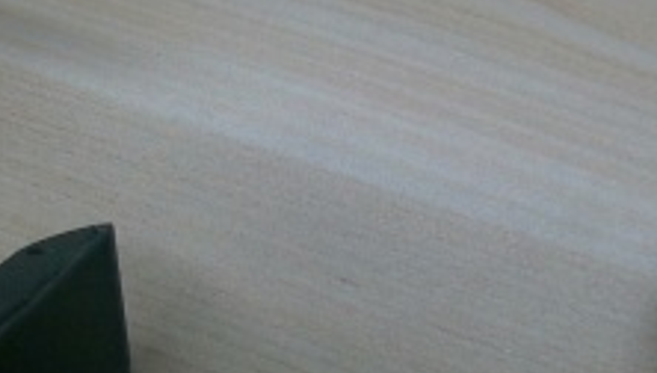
The range from the camera to pixel (x=477, y=161) is one hundred fifteen millimetres.
The depth of pixel (x=19, y=282) is seventy-one millimetres.
The scene depth at pixel (x=572, y=16) is one hundred thirty-one millimetres.
Pixel (x=403, y=37) is at a depth of one hundred twenty-nine millimetres.
